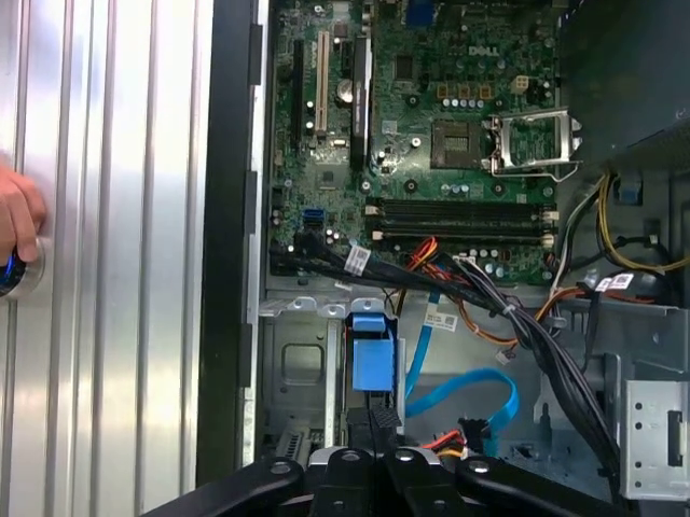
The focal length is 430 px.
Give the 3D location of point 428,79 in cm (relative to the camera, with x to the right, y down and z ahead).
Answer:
(7.4, -15.9, 36.7)

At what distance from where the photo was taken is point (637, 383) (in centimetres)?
22.0

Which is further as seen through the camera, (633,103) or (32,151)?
(32,151)

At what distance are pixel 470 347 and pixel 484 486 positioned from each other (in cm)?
29.0

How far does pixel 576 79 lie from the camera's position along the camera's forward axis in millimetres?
353

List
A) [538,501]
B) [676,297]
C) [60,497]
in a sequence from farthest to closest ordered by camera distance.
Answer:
[60,497] > [676,297] > [538,501]

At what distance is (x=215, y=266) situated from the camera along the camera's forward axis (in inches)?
8.18

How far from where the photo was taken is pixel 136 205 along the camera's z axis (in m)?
0.388

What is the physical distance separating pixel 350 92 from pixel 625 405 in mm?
297

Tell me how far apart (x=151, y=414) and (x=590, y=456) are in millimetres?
363

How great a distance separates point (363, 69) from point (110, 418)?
0.366 m

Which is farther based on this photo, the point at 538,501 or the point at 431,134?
the point at 431,134

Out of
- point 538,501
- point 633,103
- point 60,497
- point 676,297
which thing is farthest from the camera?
point 60,497

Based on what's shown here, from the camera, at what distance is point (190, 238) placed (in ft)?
1.271

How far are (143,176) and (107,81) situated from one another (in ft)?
0.311

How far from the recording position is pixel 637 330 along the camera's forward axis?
260 millimetres

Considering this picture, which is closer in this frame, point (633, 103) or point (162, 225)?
point (633, 103)

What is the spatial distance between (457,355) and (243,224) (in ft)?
0.819

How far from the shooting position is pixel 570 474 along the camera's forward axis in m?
0.336

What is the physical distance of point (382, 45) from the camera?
375 mm

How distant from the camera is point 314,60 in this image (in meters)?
0.370

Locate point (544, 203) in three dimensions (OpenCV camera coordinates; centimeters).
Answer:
(17.5, -5.2, 36.7)

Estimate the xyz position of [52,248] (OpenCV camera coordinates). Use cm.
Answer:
(-26.4, -1.4, 38.6)
